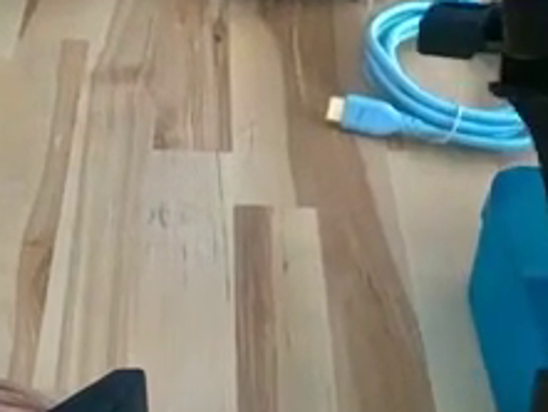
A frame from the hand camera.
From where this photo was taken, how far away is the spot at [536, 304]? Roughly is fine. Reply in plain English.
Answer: 39cm.
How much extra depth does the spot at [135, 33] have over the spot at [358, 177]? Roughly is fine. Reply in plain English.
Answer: 7cm farther.
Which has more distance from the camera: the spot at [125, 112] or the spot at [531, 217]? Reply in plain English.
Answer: That's the spot at [125, 112].
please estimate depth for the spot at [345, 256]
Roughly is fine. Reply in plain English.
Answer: I'd estimate 41cm.
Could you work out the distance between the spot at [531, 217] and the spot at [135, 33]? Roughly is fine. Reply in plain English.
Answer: Estimated: 28cm.
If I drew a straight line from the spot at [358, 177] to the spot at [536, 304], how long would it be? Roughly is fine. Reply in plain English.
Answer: Best guess: 12cm.
